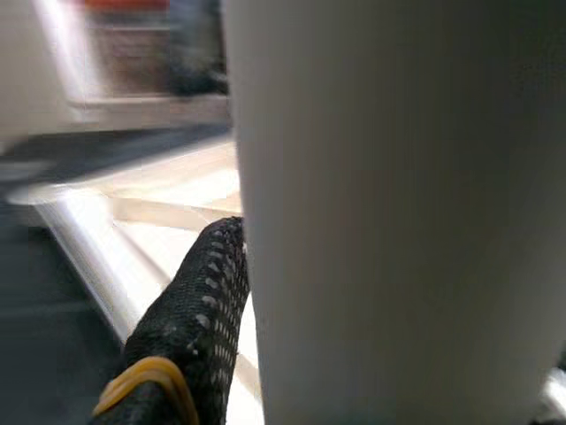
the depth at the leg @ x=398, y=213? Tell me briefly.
Measured from the camera, the leg @ x=398, y=213 is 5.0cm away.
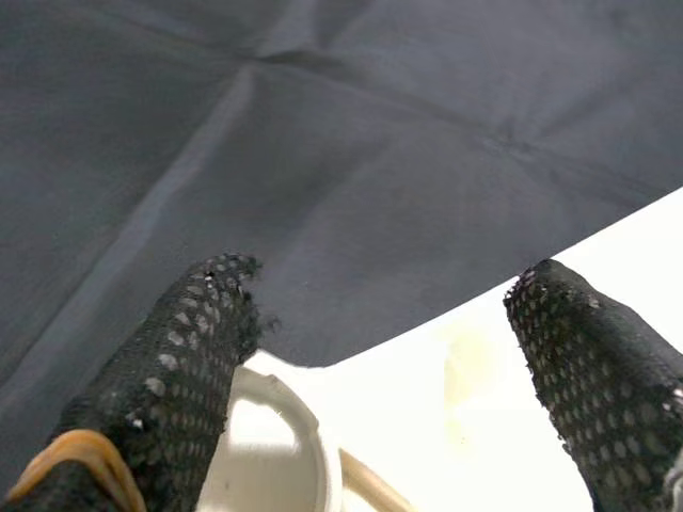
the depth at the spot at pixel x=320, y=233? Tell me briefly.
Measured from the camera, the spot at pixel x=320, y=233 is 14.4cm away.
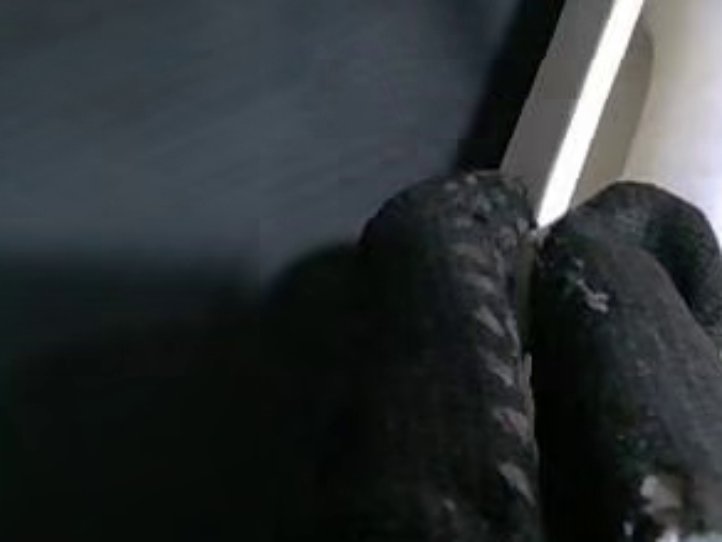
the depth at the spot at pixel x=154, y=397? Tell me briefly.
Measured from the camera, the spot at pixel x=154, y=397 is 11.5cm away.
